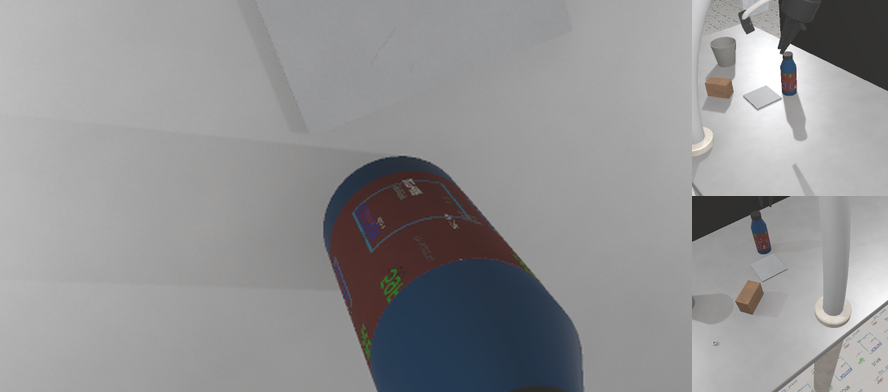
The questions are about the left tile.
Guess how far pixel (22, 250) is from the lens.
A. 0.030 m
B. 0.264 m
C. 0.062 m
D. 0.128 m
B

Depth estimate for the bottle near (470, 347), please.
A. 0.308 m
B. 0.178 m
B

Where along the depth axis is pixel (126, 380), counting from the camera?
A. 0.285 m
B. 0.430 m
A

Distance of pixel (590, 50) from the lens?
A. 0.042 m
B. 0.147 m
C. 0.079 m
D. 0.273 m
D

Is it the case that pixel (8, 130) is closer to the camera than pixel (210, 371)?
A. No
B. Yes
B

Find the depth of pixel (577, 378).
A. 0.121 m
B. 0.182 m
B

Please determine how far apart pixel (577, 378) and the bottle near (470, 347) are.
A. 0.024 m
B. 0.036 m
A

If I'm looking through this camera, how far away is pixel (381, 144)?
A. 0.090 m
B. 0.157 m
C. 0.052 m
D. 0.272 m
D

